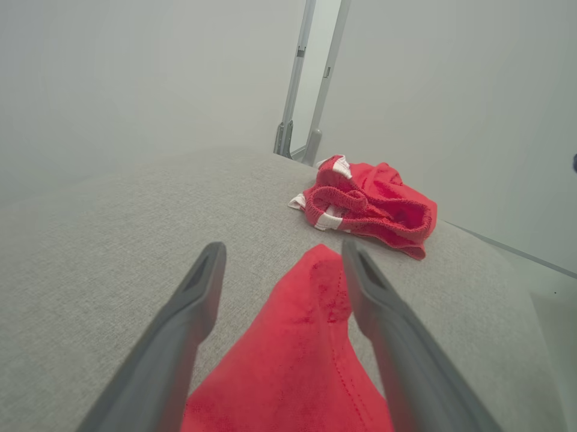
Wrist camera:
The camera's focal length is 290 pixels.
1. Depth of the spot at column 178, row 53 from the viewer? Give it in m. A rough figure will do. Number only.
0.66
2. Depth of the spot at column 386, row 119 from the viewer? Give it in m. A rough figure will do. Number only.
1.00
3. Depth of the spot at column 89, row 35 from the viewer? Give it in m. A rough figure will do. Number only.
0.50
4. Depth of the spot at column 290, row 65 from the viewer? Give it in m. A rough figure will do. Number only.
1.07
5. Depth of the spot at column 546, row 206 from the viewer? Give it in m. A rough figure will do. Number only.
0.77
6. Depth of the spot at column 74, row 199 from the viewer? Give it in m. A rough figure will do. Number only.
0.28
